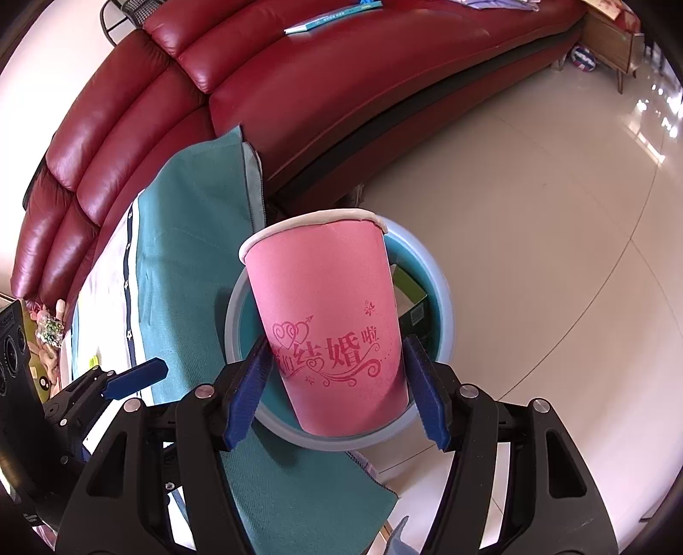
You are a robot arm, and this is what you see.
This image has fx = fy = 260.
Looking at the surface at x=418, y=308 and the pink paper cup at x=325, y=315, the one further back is the surface at x=418, y=308.
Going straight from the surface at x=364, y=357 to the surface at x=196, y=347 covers 21.4 cm.
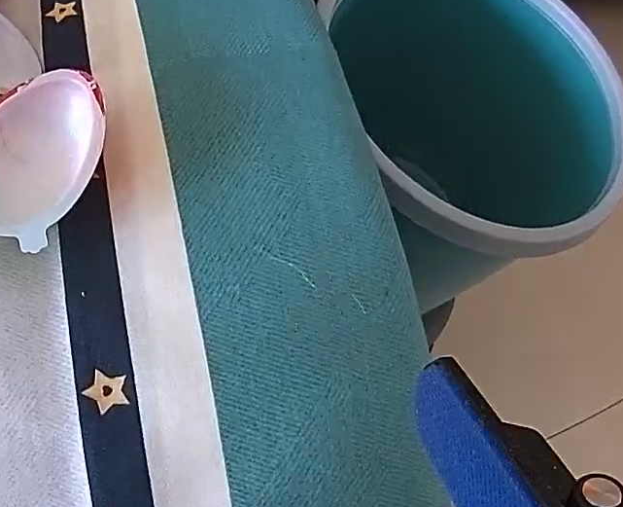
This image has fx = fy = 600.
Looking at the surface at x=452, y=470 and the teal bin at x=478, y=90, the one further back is the teal bin at x=478, y=90.
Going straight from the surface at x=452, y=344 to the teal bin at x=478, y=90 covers 35.5 cm.
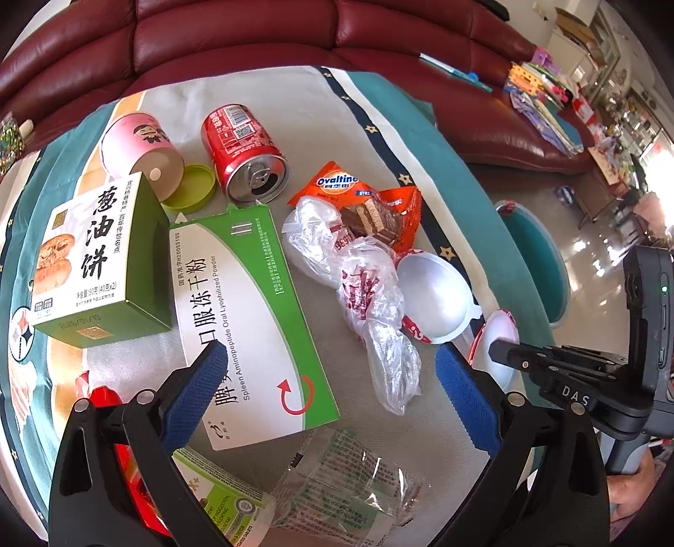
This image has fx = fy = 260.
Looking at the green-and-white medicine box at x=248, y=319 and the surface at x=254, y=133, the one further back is the surface at x=254, y=133.
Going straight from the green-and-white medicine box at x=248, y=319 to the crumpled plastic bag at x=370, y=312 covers 7.2 cm.
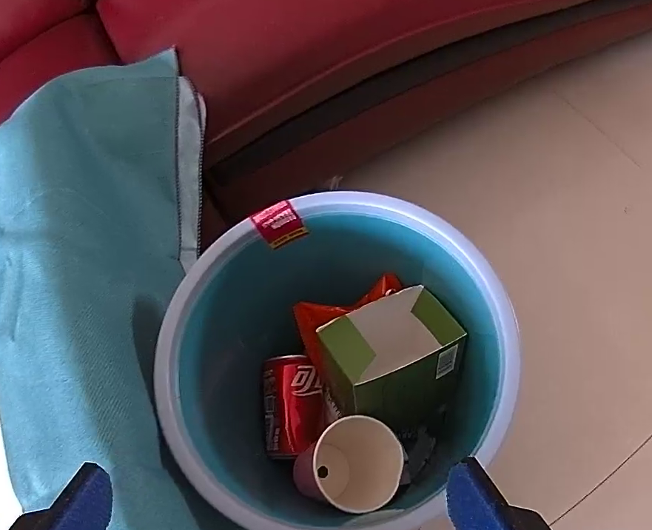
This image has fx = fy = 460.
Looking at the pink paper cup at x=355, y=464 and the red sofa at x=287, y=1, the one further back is the red sofa.
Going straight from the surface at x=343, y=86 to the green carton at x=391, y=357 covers 39.6 cm.
